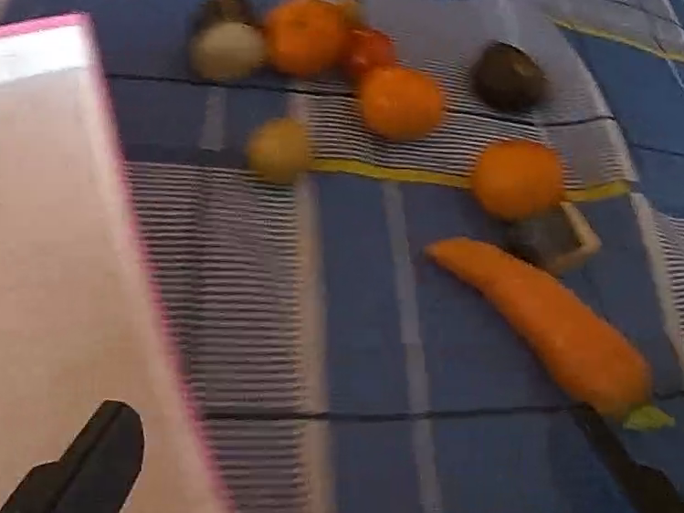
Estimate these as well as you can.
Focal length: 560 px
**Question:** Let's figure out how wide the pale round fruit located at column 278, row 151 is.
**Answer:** Close to 2.6 cm.

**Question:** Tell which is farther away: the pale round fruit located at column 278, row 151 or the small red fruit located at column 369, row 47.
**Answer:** That would be the small red fruit.

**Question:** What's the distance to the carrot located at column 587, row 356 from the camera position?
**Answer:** Depth: 18.9 cm.

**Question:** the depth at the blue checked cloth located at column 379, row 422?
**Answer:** The camera is 18.1 cm from the blue checked cloth located at column 379, row 422.

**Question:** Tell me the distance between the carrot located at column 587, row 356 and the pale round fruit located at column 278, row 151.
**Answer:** roughly 14.1 cm

